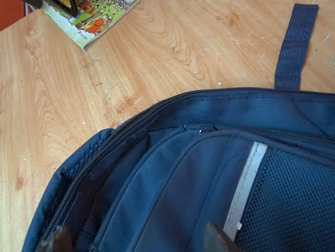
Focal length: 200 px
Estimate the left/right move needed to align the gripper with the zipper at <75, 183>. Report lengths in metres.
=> left: 0.04
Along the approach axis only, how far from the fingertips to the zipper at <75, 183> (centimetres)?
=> 5
